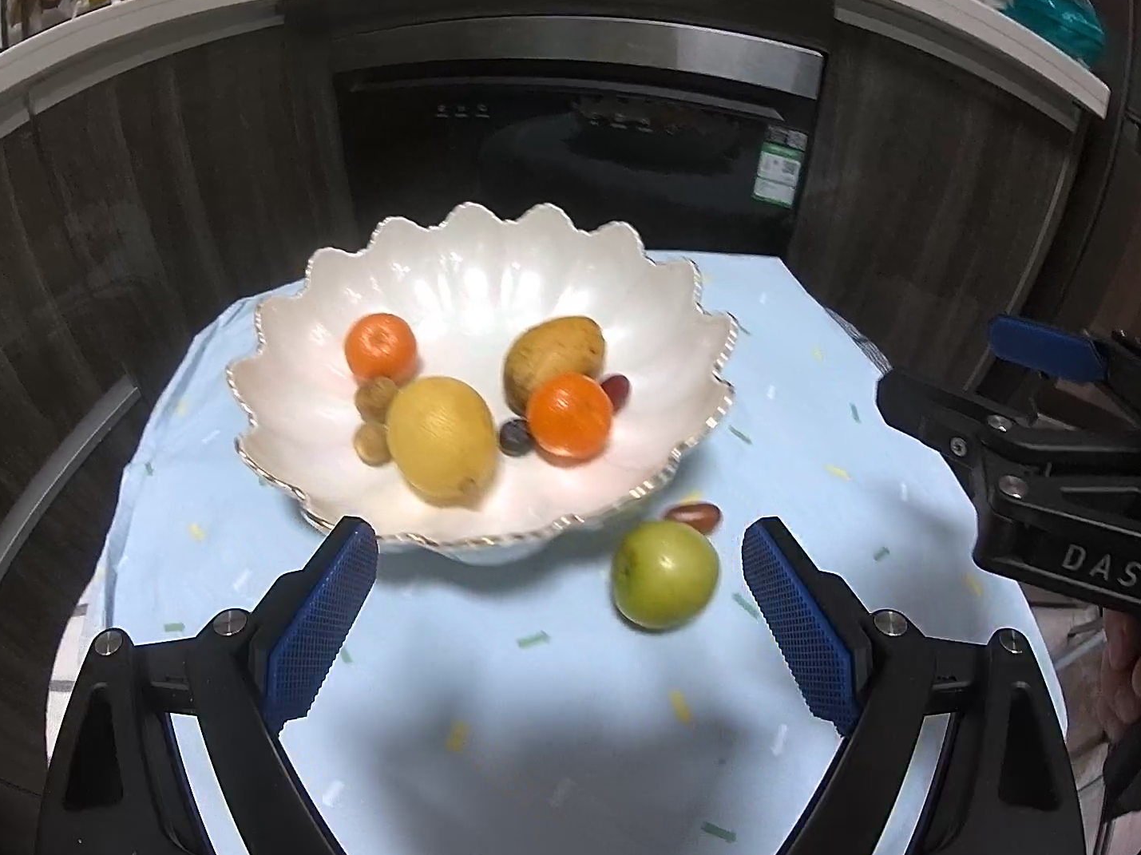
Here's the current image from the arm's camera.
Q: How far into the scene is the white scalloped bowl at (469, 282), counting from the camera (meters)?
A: 0.361 meters.
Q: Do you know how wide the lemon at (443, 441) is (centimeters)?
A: 5.3 centimeters.
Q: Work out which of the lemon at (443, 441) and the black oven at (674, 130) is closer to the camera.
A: The lemon.
